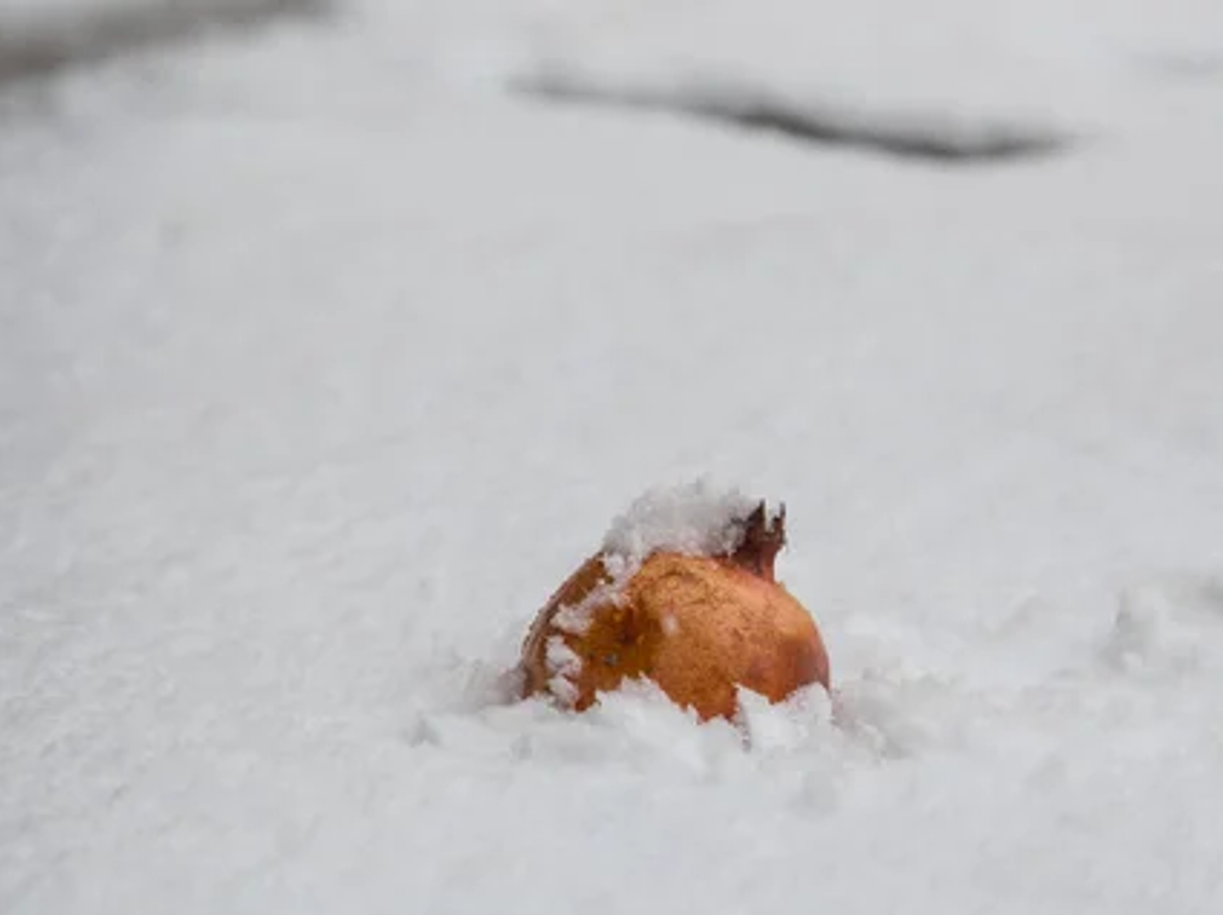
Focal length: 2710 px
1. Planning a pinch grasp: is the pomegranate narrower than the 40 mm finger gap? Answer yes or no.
No
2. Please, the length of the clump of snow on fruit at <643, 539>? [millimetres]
69 mm
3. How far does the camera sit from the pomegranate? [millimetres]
733 mm
